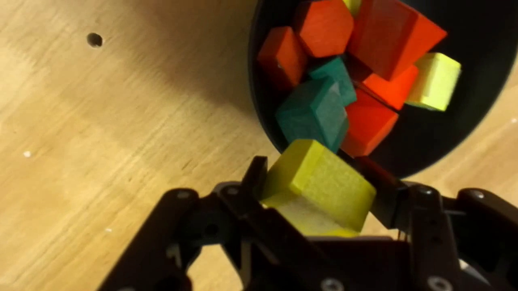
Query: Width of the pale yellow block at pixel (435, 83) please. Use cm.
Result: I'd put it at 2.7 centimetres.
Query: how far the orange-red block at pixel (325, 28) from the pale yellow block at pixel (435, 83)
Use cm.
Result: Roughly 8.3 centimetres.
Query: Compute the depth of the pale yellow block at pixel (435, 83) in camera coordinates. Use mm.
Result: Roughly 200 millimetres.
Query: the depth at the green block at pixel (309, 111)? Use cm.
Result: Close to 17.0 centimetres.
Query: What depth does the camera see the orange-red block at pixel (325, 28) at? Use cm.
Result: That's 19.2 centimetres.
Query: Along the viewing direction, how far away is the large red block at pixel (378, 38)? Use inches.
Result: 7.1 inches, roughly.
